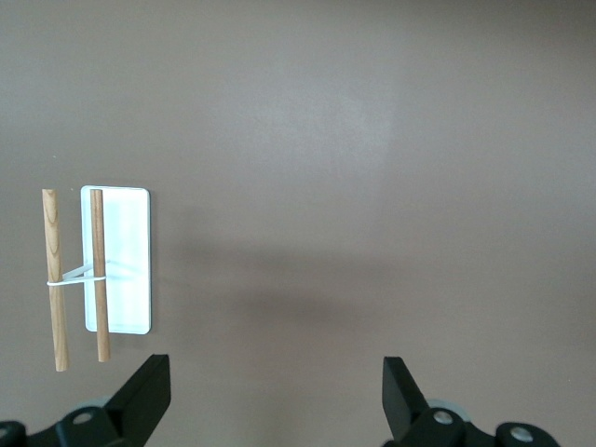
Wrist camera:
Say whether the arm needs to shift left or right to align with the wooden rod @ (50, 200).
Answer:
left
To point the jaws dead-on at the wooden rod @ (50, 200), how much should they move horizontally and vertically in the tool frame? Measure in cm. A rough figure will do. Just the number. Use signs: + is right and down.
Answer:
[-27, -7]
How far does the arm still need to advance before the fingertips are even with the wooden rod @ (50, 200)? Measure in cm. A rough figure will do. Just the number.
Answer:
25
